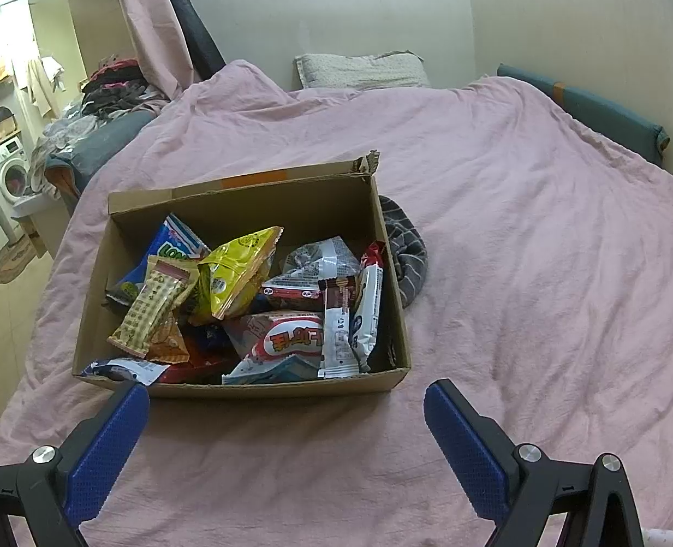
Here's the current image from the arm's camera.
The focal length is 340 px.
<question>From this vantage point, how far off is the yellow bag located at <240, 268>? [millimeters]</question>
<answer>Its depth is about 248 mm.</answer>
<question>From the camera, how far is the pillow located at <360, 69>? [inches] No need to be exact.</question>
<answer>It's about 54 in away.</answer>
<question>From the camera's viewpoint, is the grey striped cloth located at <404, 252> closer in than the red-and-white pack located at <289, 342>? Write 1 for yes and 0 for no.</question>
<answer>0</answer>
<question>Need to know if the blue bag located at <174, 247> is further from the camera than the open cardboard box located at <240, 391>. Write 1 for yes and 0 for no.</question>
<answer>1</answer>
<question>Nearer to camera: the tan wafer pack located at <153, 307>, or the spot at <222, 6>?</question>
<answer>The nearer one is the tan wafer pack located at <153, 307>.</answer>
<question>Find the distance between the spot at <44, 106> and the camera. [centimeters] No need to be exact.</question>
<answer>Estimated at 177 cm.</answer>
